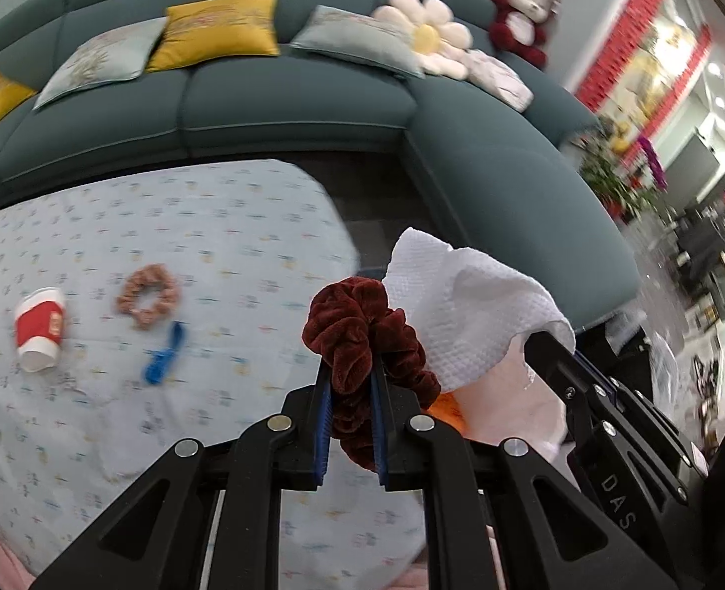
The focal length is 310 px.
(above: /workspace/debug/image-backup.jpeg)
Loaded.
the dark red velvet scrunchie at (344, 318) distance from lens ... 11.2 cm.
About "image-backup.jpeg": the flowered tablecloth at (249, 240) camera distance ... 35.7 cm.
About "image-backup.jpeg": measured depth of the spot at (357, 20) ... 74.2 cm.
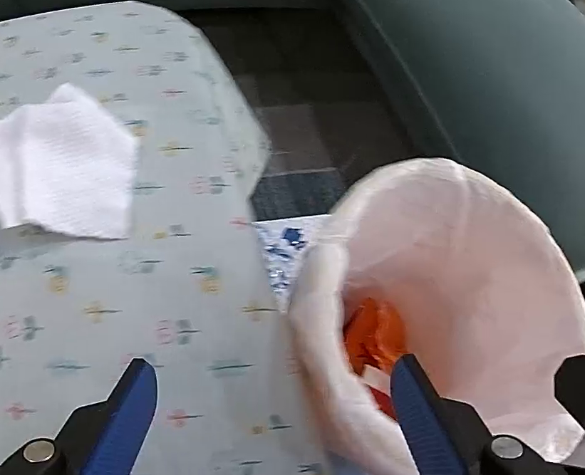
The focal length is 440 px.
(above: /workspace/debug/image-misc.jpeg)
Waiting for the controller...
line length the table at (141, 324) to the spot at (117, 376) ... 3.5 cm.
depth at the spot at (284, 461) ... 22.9 cm.
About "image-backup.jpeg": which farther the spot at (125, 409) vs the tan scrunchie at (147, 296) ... The tan scrunchie at (147, 296).
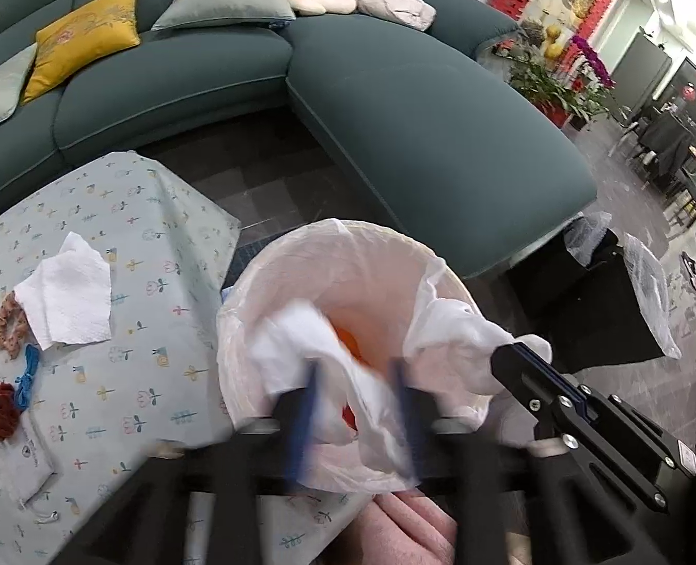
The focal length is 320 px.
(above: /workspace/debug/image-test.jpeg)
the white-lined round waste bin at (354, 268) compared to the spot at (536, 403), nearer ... The spot at (536, 403).
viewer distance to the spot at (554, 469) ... 6.2 cm.
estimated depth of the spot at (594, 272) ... 67.2 cm.
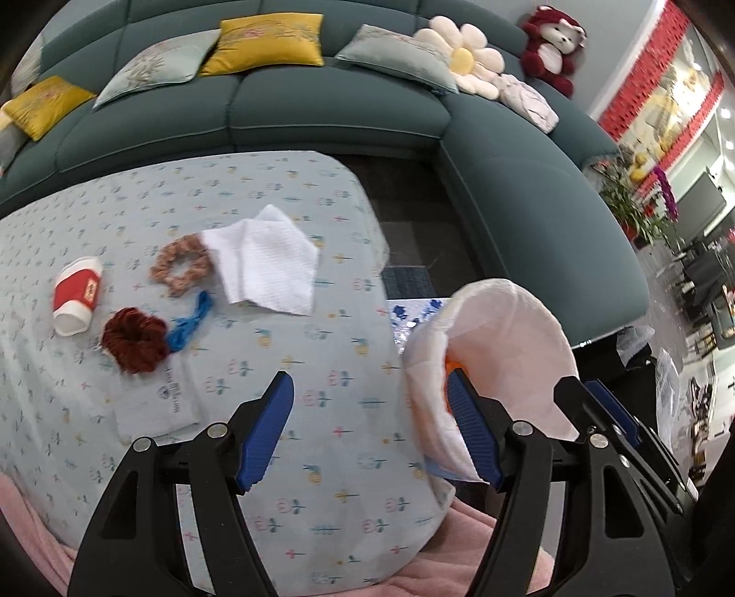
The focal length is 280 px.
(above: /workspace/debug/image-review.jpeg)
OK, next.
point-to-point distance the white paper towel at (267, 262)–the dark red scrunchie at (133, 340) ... 16.8 cm.
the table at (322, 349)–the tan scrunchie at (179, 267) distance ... 19.5 cm.
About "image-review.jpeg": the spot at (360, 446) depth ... 23.7 cm.
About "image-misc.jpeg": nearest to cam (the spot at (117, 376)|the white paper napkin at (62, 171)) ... The spot at (117, 376).
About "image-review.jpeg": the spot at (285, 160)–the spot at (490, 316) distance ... 39.6 cm.
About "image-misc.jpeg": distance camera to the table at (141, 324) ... 24.9 cm.
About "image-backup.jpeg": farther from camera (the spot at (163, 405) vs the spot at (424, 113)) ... The spot at (424, 113).
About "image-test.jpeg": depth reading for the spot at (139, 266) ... 28.1 cm.
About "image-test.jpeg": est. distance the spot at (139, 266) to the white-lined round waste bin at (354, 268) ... 24.4 cm.
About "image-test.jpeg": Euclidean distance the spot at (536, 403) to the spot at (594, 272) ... 82.0 cm.
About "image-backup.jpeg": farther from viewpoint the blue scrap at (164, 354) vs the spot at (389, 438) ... The blue scrap at (164, 354).
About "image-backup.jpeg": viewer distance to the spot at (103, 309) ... 25.8 cm.
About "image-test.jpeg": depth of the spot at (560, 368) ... 79.6 cm.
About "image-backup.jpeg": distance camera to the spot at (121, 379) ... 23.4 cm.
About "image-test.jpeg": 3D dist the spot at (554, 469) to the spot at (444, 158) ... 56.1 cm.
